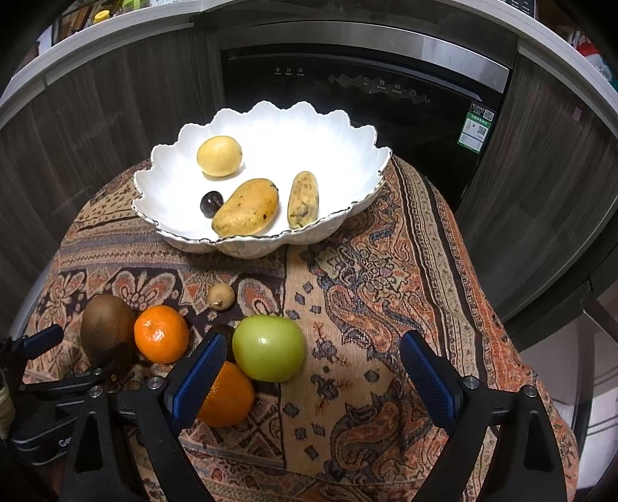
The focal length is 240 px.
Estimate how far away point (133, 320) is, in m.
0.151
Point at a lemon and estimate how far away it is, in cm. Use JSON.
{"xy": [219, 155], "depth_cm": 25.3}
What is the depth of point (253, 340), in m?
0.135
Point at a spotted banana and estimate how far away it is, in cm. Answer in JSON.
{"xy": [303, 199], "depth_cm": 22.0}
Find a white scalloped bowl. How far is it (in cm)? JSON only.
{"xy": [247, 245], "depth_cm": 15.3}
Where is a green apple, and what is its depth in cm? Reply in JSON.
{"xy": [269, 348], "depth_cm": 13.4}
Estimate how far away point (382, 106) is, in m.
0.342
